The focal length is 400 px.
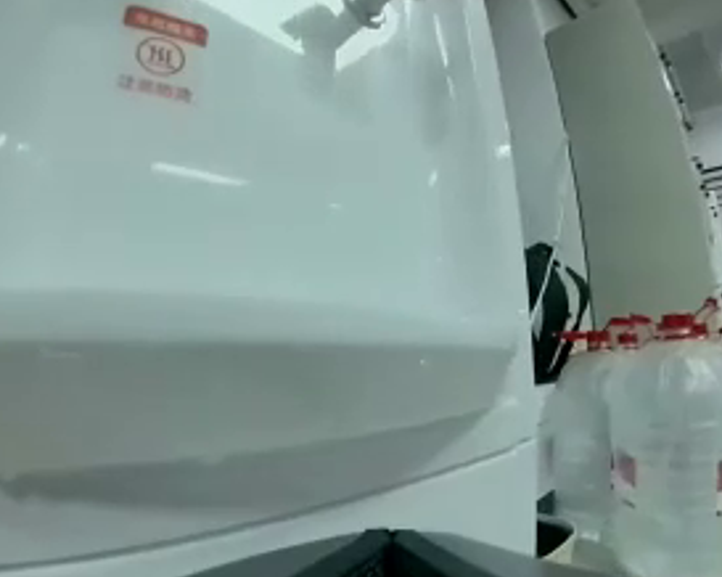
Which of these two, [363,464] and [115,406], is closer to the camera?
[115,406]

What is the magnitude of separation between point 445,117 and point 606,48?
1.596m

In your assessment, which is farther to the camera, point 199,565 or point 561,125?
point 561,125

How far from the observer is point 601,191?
4.159 ft

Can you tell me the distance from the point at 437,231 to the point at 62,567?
0.681 feet

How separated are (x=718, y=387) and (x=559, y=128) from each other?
1.180 metres

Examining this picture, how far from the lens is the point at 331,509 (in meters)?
0.119

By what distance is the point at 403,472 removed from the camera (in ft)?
0.459

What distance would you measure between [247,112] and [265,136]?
0.012 metres

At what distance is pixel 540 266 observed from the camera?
101.8 cm

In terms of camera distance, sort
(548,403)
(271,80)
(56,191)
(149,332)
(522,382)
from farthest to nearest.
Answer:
(548,403), (522,382), (271,80), (56,191), (149,332)

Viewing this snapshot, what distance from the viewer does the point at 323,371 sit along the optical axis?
102mm

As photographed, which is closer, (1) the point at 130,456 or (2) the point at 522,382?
(1) the point at 130,456

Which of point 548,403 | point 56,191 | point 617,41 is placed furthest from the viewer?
point 617,41

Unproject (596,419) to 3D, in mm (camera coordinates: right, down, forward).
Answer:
(510, 274, 754)

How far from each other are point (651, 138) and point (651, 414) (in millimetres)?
1005

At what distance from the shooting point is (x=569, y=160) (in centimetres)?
137.1

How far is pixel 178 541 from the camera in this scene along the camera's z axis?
8.8 cm

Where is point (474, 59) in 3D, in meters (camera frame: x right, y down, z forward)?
(0.071, -0.148, 0.239)

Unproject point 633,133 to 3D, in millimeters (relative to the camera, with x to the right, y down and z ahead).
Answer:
(922, -560, 1192)

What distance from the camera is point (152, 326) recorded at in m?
0.075

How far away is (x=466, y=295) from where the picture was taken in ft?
0.694
